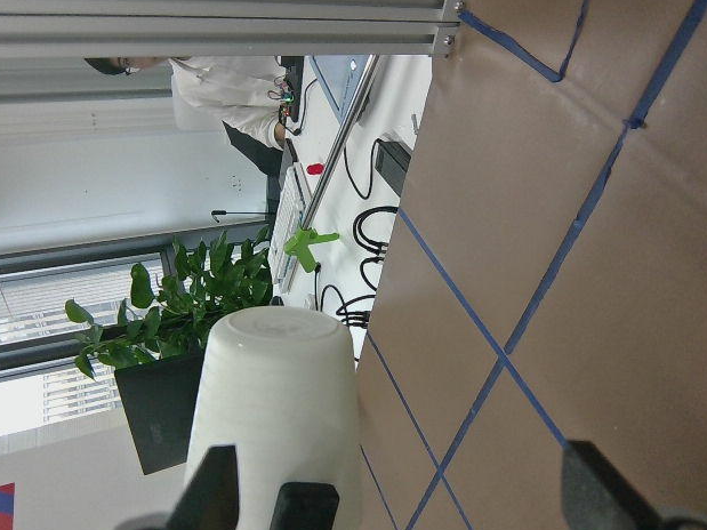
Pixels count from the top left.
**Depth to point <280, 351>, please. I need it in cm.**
Approx. 19.0 cm.

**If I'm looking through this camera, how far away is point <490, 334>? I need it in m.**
Approx. 0.530 m.

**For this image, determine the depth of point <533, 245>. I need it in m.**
Approx. 0.451 m.

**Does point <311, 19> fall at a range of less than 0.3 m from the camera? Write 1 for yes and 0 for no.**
0

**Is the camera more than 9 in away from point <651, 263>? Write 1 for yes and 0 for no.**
1

